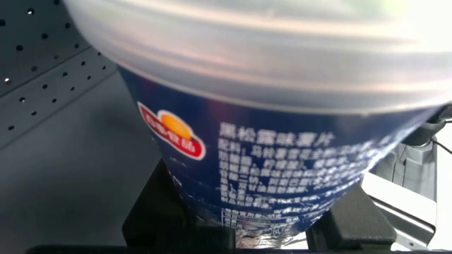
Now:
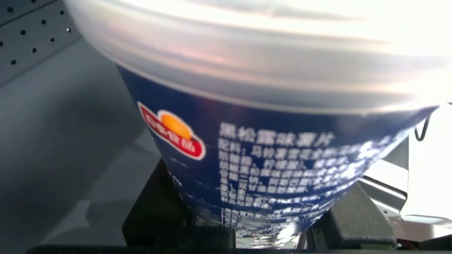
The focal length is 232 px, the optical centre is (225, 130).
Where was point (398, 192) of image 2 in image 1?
[426, 224]
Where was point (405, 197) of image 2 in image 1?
[433, 231]
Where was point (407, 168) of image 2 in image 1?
[435, 200]
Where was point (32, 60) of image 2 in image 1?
[70, 97]
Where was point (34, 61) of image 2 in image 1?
[71, 98]
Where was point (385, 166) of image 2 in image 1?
[412, 196]
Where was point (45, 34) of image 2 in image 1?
[83, 74]
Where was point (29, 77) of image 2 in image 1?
[67, 114]
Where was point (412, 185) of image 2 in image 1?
[440, 218]
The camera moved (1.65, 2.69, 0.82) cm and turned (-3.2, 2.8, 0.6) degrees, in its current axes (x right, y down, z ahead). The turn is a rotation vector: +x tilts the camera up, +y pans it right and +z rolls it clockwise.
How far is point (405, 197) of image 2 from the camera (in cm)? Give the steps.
Match in image 1: (433, 231)
Lens distortion: small
Without the rotation = (433, 231) rotated by (3.2, -2.8, -0.6) degrees = (410, 210)
Disparity in y = 210 - 197 = 13 px
Pixels from centre = 210 - 130 = 80 px
Depth = (focal length * move down - pixels from centre * move ahead) / disparity = (232 * 2.69 - 80 * 0.82) / 13 = (624.08 - 65.6) / 13 = 558.48 / 13 = 43.0 cm
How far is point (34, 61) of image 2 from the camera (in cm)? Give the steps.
Match in image 1: (71, 98)
Lens distortion: small
Without the rotation = (71, 98) rotated by (3.2, -2.8, -0.6) degrees = (52, 85)
Disparity in y = 85 - 61 = 24 px
Pixels from centre = 85 - 130 = -45 px
Depth = (focal length * move down - pixels from centre * move ahead) / disparity = (232 * 2.69 - (-45) * 0.82) / 24 = (624.08 - (-36.9)) / 24 = 660.98 / 24 = 27.5 cm
